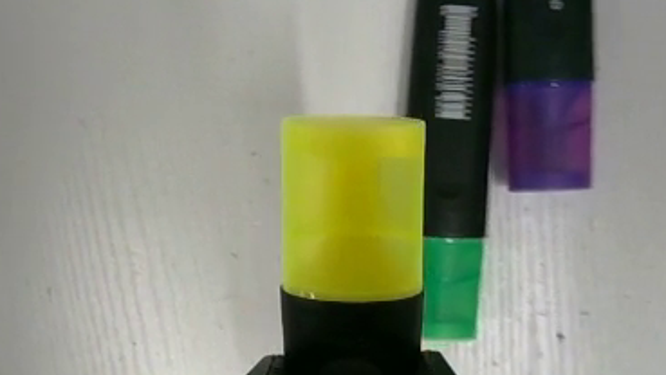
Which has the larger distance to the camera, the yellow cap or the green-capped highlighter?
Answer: the green-capped highlighter
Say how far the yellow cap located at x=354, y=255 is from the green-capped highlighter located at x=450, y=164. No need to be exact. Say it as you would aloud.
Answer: nine centimetres
